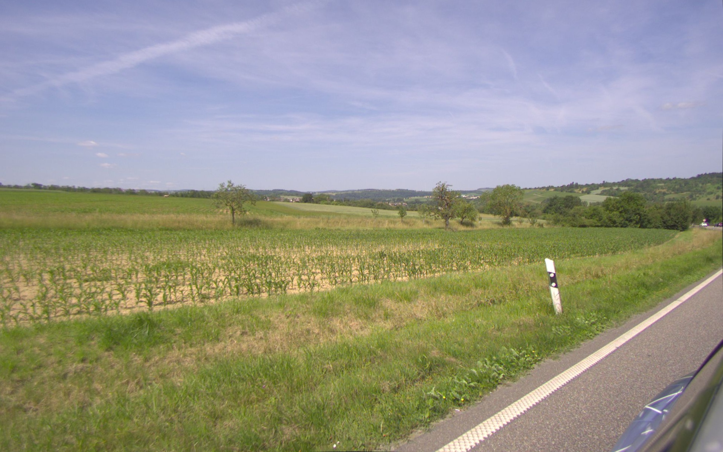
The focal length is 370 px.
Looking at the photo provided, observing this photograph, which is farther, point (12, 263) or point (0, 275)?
point (12, 263)

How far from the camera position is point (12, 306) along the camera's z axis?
710cm

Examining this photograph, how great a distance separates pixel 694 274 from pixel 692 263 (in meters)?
3.08

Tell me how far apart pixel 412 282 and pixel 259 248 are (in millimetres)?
11446

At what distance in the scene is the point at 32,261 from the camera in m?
11.2

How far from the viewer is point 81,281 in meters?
9.50

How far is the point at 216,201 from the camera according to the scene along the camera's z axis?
123 feet

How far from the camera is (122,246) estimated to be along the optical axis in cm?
1734

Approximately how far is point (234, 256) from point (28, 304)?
6.79 meters

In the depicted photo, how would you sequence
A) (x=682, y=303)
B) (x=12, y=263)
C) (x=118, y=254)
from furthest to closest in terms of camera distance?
(x=118, y=254) → (x=12, y=263) → (x=682, y=303)

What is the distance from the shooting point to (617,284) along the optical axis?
8.81m

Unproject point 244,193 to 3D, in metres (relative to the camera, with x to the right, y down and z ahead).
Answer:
(-11.17, -2.67, 37.35)

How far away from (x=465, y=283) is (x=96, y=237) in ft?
60.6

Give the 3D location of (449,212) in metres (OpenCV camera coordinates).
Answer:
(12.25, -1.21, 49.35)

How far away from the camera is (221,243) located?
61.6 feet

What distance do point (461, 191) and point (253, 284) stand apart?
45.4 meters

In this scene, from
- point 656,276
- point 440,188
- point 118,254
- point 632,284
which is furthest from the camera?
point 440,188

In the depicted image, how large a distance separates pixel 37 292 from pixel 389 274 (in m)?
8.21

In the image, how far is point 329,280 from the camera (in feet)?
35.5

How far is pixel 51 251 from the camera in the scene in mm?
13290

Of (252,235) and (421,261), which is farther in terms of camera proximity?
(252,235)

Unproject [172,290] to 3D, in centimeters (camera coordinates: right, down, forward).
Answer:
(-439, 157, 891)

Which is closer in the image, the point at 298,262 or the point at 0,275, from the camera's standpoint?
the point at 0,275
